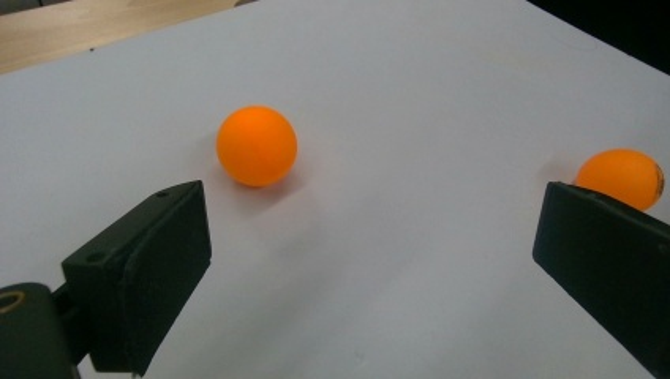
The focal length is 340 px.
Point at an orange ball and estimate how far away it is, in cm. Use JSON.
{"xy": [256, 141], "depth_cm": 16.1}
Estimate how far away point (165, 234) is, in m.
0.073
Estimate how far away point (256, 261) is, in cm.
16.2
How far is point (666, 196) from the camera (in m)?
0.231
